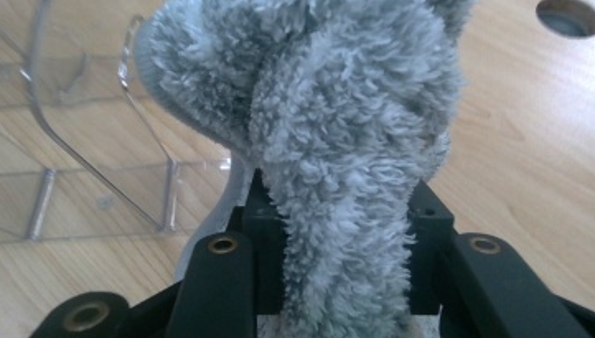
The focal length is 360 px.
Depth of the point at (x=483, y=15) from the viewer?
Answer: About 0.288 m.
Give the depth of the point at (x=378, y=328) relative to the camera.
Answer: About 0.075 m.
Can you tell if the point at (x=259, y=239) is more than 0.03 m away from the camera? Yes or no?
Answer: Yes.
